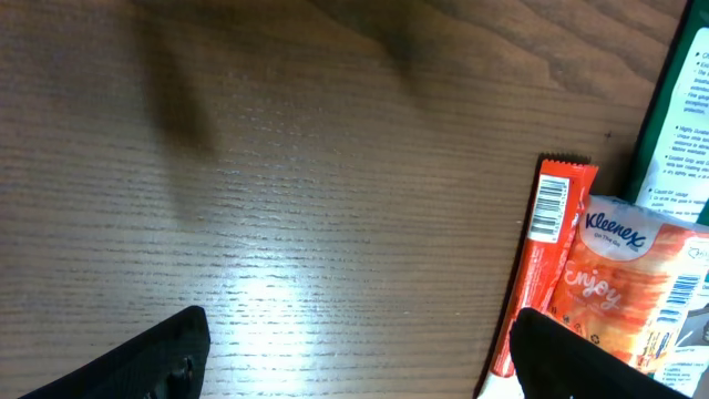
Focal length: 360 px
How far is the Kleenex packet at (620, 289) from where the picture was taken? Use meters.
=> 0.171
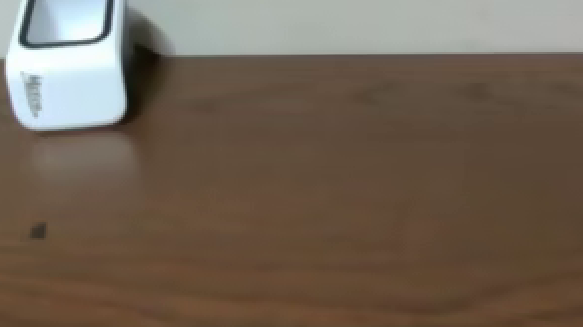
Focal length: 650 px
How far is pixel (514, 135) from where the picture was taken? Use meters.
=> 0.463
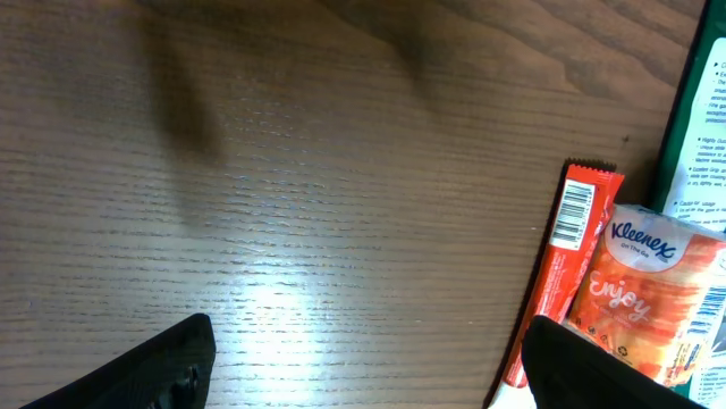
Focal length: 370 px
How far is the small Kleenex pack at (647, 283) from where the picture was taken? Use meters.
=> 0.168
